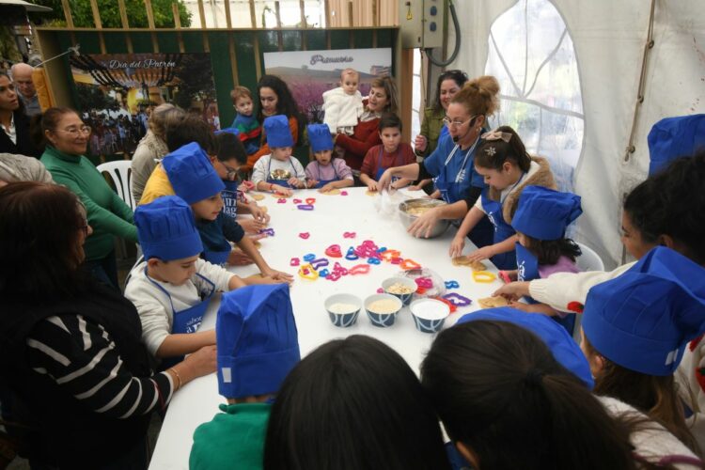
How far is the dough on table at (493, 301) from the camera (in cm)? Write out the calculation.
Edges: (478, 303), (508, 300)
True size across the line of sight ≈ 11.5 cm
Size in pixels = √((508 - 478)² + (303 - 300)²) = 30 px
Focal length ≈ 410 px
Distance from the camera = focal length · true size / size in pixels = 410 · 11.5 / 30 = 157.2 cm
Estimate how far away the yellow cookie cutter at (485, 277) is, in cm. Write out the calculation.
Edges: (472, 276), (496, 276)
True size across the line of sight ≈ 10.6 cm
Size in pixels = 496 - 472 = 24 px
Distance from the camera = focal length · true size / size in pixels = 410 · 10.6 / 24 = 181.1 cm
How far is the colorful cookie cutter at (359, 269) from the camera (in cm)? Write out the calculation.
Edges: (348, 270), (370, 268)
True size across the line of sight ≈ 9.9 cm
Size in pixels = √((370 - 348)² + (270 - 268)²) = 22 px
Distance from the camera = focal length · true size / size in pixels = 410 · 9.9 / 22 = 184.5 cm
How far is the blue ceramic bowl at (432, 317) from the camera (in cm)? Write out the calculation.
Edges: (410, 311), (450, 311)
True size across the line of sight ≈ 14.2 cm
Size in pixels = 450 - 410 = 40 px
Distance from the camera = focal length · true size / size in pixels = 410 · 14.2 / 40 = 145.6 cm
